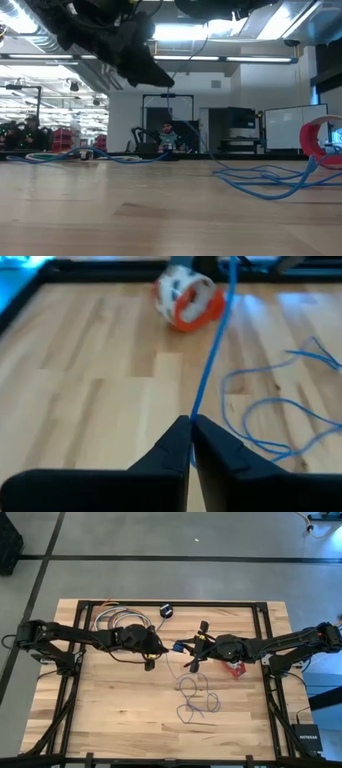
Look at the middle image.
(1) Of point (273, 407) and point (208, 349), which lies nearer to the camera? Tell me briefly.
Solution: Point (273, 407).
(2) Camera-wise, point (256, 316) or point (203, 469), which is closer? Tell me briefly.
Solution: The closer one is point (203, 469).
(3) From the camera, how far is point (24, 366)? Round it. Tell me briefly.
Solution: Looks like 34 centimeters.
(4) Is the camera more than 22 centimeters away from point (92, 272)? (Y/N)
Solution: Y
